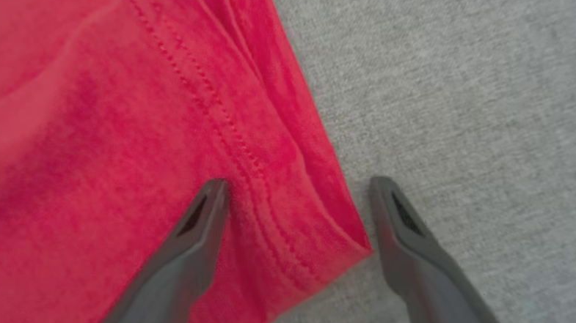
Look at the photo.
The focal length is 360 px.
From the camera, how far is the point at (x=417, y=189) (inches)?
3.9 in.
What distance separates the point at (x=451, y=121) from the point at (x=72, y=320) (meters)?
0.119 m.
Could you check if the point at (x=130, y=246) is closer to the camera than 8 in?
Yep.
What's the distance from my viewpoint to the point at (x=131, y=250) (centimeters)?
10.1 cm.
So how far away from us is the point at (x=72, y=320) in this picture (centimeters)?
9.8 cm.
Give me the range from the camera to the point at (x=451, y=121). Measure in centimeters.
10.3 cm.
